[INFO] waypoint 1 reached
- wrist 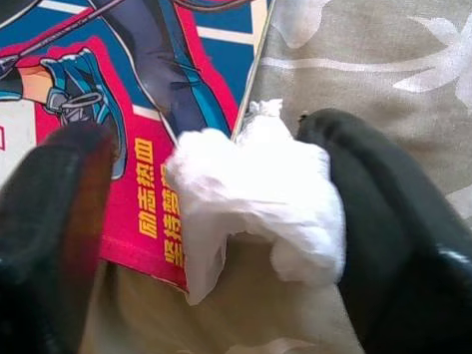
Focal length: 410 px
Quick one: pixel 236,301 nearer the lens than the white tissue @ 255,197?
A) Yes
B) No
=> B)
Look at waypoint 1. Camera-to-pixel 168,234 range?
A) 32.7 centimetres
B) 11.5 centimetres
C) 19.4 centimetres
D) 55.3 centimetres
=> B)
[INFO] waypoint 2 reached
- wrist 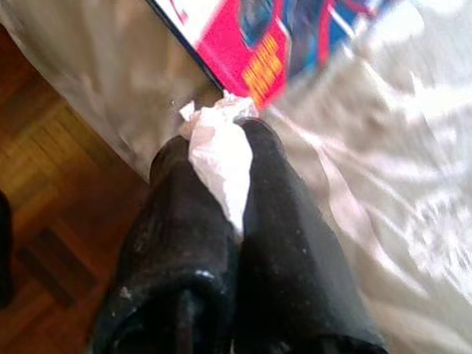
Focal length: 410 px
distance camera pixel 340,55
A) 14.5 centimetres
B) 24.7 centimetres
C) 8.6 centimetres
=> B)
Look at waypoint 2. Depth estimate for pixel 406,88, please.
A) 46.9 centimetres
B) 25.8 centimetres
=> B)
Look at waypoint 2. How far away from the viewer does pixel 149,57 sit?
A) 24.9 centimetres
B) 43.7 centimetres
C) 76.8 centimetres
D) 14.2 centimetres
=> A)
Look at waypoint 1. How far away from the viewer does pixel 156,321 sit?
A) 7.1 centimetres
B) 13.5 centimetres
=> B)
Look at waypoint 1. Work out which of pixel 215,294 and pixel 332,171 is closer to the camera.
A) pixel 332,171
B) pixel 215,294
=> A)
